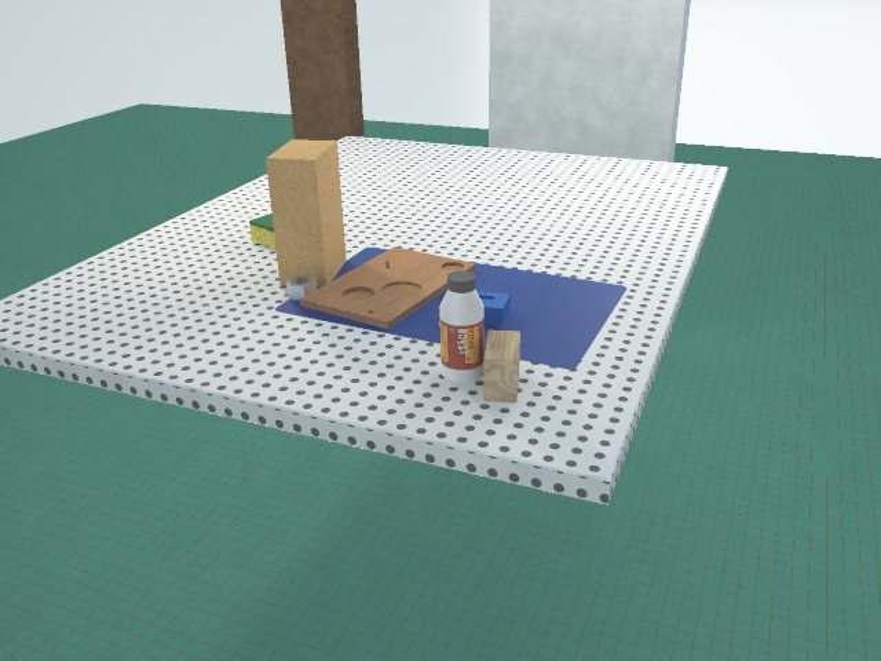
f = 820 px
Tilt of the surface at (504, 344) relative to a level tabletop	0 degrees
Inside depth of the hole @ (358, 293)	0.7 cm
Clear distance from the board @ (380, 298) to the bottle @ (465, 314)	11.7 cm
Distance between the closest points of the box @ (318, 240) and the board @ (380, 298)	0.6 cm
